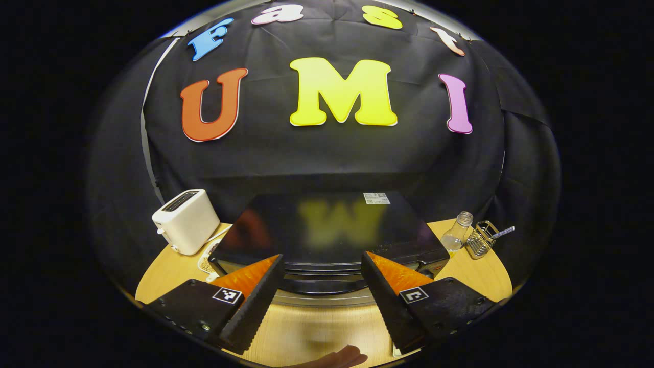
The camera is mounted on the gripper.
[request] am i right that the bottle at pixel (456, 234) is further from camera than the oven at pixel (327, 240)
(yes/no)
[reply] yes
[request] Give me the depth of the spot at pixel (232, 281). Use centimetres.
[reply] around 8.2 cm
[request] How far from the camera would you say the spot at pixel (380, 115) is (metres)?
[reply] around 0.445 m
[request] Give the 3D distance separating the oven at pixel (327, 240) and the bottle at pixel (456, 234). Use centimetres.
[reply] around 26.8 cm
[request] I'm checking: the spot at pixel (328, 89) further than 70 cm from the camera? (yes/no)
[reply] no
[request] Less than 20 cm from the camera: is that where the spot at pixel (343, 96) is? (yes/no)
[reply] no
